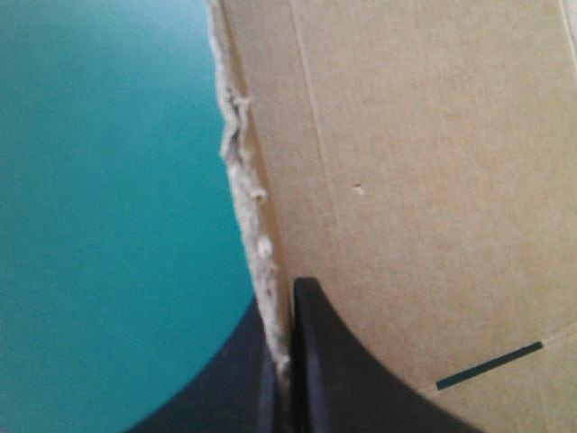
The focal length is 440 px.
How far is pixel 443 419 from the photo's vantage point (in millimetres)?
60

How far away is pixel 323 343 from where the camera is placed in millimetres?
84

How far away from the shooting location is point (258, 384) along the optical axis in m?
0.07

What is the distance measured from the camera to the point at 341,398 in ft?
0.22

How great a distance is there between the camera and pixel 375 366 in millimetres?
74

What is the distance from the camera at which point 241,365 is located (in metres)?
0.08

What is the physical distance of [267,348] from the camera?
83mm

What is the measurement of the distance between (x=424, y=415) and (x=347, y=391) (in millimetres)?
12

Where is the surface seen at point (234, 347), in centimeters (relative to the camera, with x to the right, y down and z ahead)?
(-0.9, 2.9, 8.4)

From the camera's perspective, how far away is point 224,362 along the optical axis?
0.08 metres

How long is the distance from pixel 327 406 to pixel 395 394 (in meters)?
0.01

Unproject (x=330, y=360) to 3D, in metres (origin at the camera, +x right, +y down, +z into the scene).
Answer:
(0.008, 0.029, 0.078)

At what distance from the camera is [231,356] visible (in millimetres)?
80

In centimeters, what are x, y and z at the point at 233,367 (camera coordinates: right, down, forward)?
(-0.9, 3.0, 7.7)

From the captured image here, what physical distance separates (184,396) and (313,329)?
0.03 m
